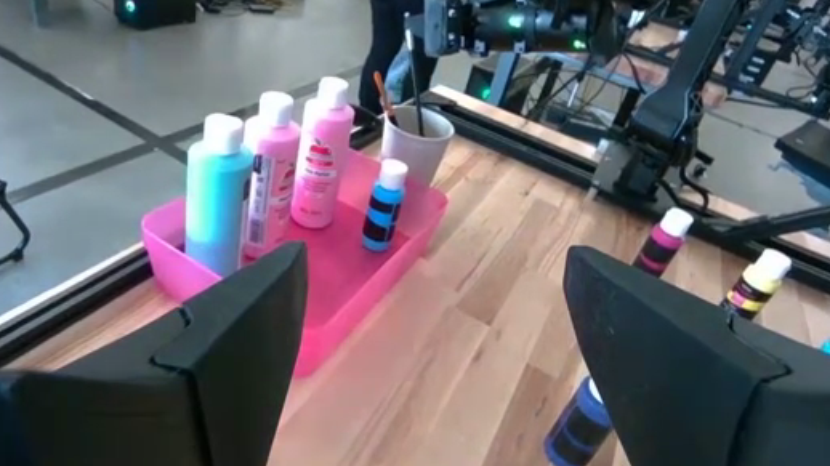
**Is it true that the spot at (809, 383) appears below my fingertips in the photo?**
yes

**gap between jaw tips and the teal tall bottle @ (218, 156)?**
31cm

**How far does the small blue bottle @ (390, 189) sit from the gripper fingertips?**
41cm

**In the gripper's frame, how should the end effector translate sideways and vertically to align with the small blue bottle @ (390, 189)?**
1cm left, then 12cm down

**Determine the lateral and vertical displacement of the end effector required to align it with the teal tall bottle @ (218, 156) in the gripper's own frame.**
14cm left, then 6cm down

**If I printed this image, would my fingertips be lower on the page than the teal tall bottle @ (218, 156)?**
yes

